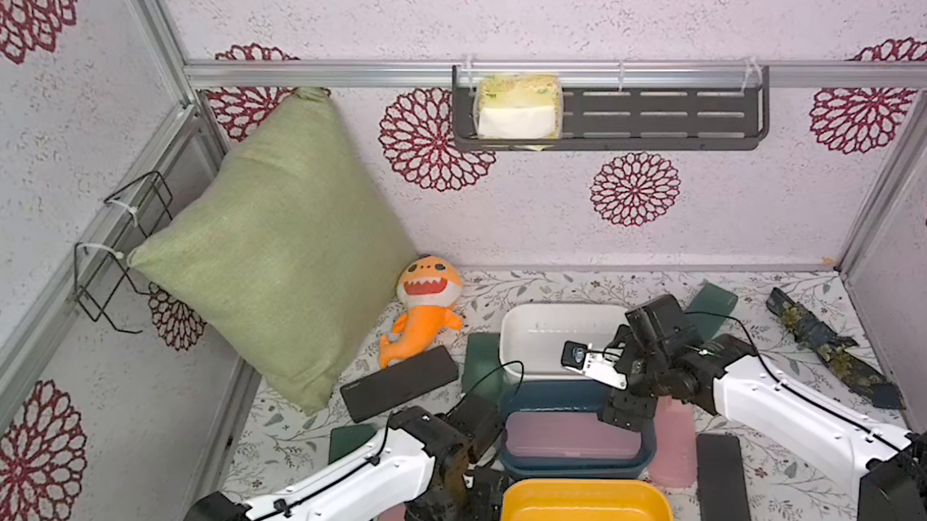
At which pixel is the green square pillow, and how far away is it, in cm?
(283, 240), 59.3 cm
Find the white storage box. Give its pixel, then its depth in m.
(532, 331), 1.126 m
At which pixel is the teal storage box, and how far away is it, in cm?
(543, 419), 102.4 cm
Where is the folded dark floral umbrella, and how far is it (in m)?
(800, 320), 1.105 m
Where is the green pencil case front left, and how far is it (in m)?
(342, 441), 0.982 m
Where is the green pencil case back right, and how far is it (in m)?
(709, 309), 1.178 m
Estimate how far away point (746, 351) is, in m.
0.64
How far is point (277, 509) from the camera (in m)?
0.47
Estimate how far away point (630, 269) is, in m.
1.26
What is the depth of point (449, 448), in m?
0.61
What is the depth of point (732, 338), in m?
0.67
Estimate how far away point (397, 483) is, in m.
0.56
